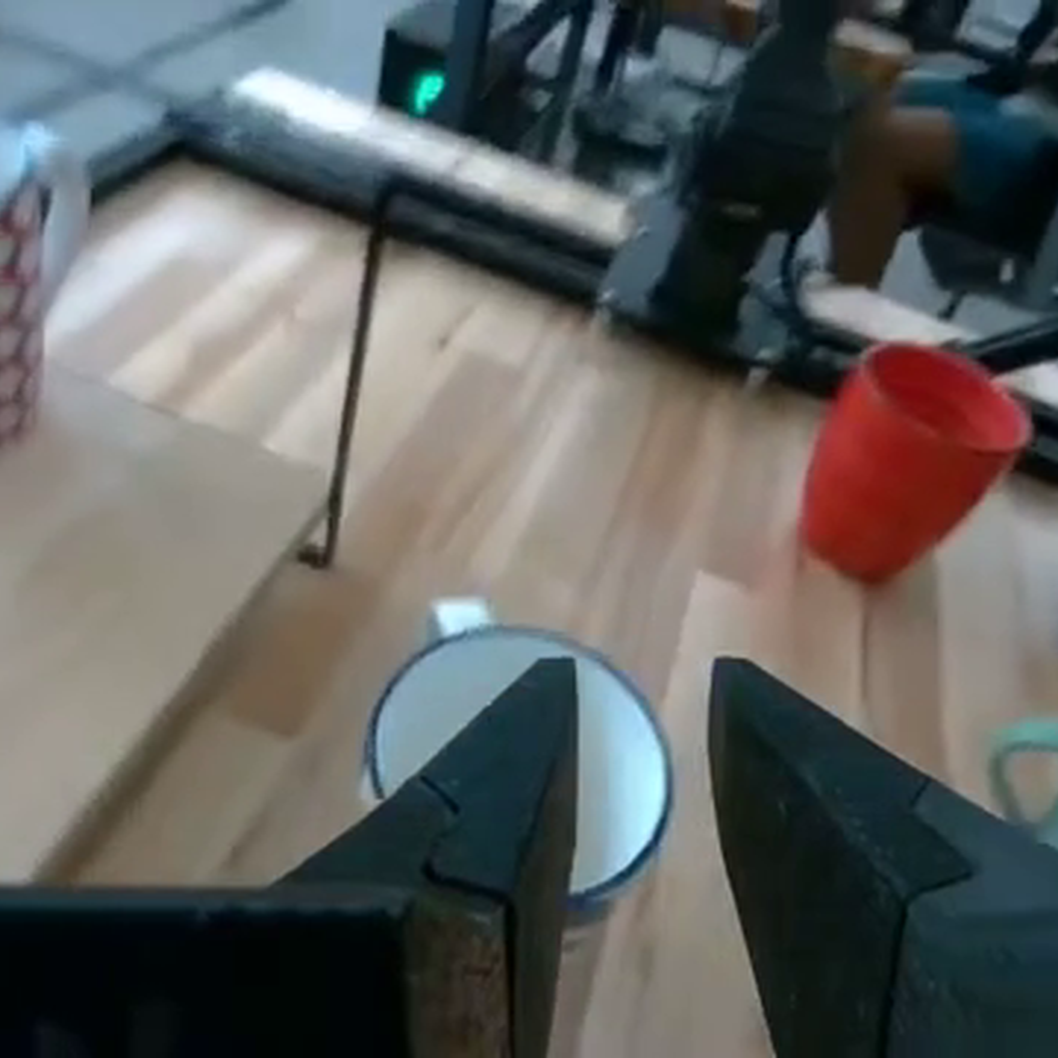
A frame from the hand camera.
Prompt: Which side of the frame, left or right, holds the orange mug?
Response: right

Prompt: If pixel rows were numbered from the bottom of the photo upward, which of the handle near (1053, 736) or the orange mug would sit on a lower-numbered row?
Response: the handle

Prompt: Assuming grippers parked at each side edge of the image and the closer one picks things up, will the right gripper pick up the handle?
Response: yes

